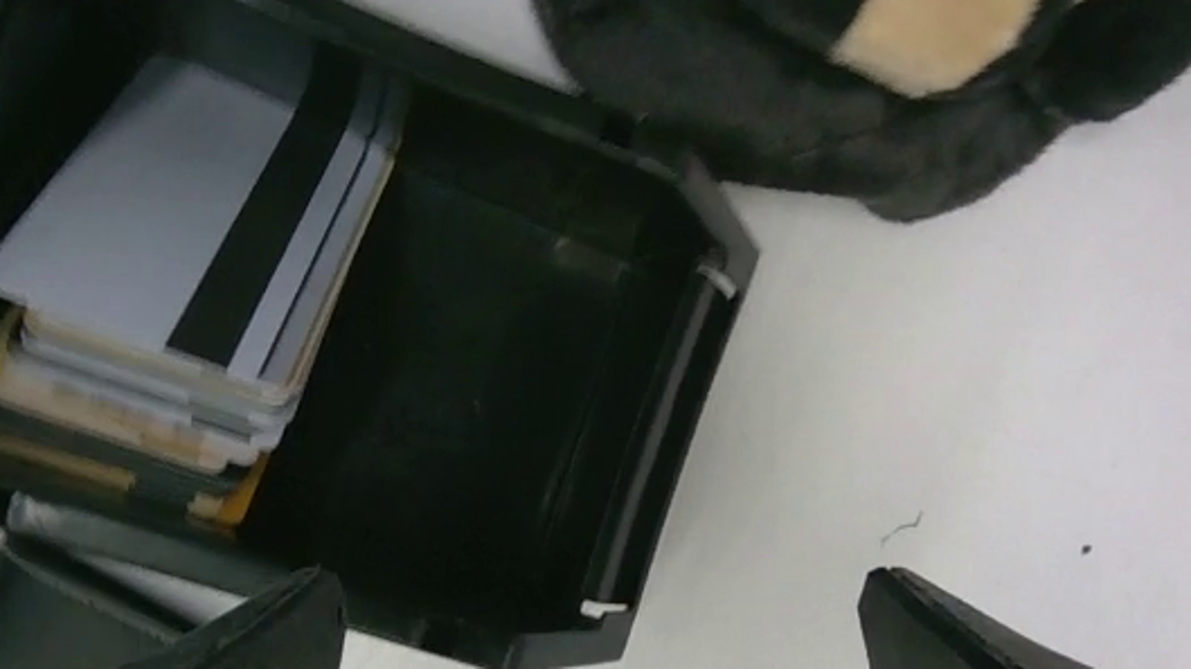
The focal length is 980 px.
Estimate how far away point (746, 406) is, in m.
0.302
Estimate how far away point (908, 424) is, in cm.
31.7
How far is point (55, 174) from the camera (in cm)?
21.2
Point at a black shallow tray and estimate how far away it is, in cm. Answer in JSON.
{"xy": [485, 444], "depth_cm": 28.1}
